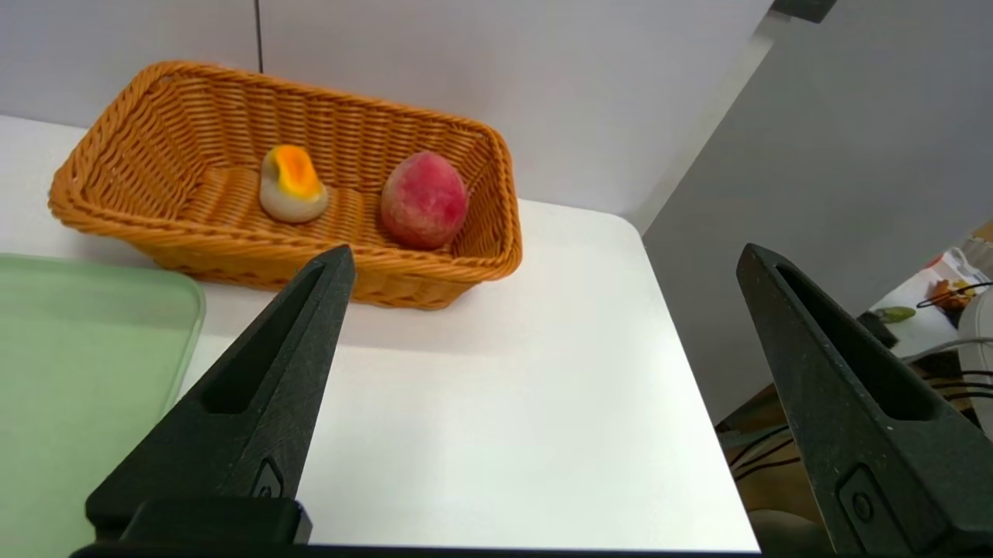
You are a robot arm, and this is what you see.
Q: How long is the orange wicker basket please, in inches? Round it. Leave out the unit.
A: 12
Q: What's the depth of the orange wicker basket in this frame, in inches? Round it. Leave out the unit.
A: 15
